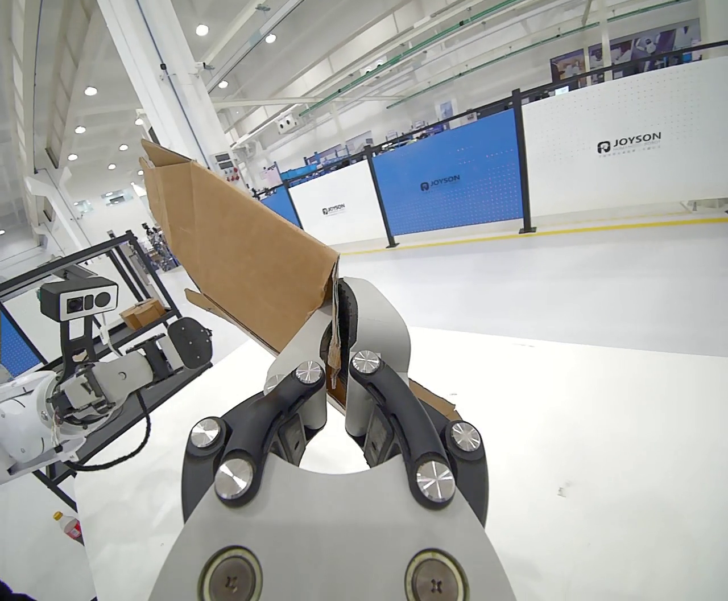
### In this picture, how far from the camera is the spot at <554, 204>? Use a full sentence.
The estimated depth of the spot at <554, 204> from the camera is 229 cm.

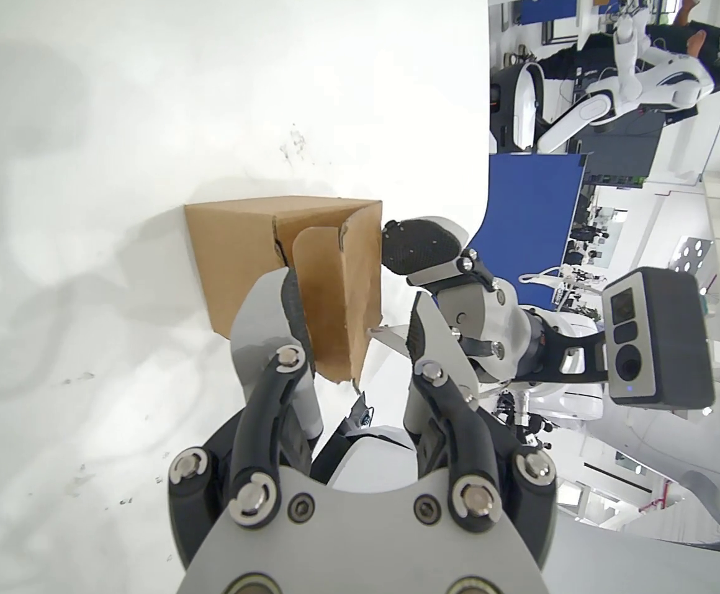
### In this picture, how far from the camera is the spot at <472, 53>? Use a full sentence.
The estimated depth of the spot at <472, 53> from the camera is 38 cm.

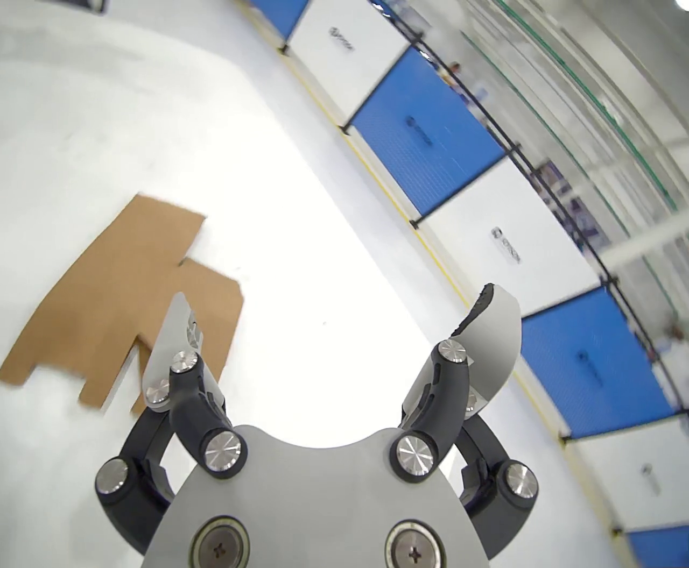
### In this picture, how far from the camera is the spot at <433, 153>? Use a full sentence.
The estimated depth of the spot at <433, 153> from the camera is 256 cm.

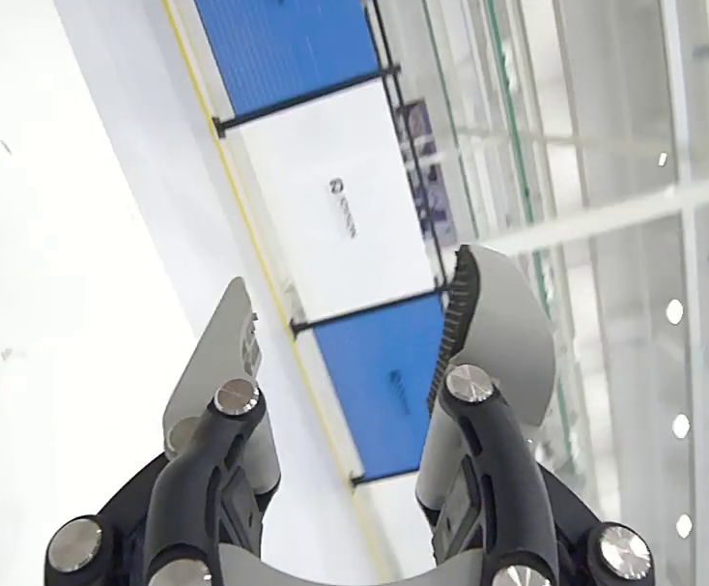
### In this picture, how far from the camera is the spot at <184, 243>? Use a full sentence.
The estimated depth of the spot at <184, 243> from the camera is 202 cm.

